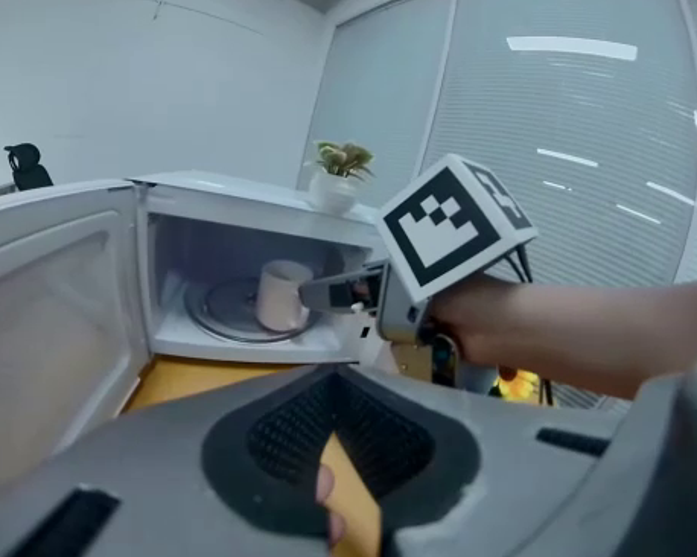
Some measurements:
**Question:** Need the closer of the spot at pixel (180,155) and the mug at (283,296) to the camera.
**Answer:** mug at (283,296)

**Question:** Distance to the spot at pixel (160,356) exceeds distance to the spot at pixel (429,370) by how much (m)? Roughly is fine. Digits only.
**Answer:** 0.13

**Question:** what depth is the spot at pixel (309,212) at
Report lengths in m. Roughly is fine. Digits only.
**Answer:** 0.25

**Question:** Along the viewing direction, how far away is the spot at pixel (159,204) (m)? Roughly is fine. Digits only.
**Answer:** 0.19

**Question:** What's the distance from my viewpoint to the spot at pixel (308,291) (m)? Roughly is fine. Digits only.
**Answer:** 0.21

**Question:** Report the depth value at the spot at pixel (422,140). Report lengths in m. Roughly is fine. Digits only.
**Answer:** 0.96

